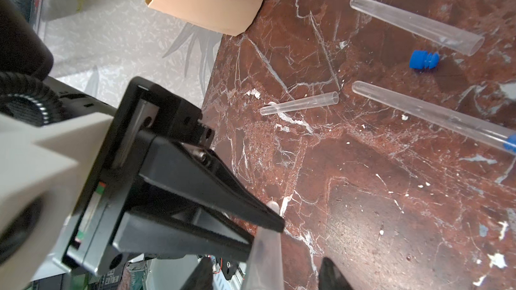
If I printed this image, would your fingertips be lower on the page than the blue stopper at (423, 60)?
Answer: yes
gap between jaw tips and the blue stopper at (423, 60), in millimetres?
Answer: 225
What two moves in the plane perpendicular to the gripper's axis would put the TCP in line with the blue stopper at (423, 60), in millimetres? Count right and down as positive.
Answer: [150, -62]
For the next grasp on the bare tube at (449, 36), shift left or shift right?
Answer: right
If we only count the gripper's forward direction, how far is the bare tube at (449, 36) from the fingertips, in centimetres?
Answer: 15.1
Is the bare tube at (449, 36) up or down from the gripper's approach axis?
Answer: up
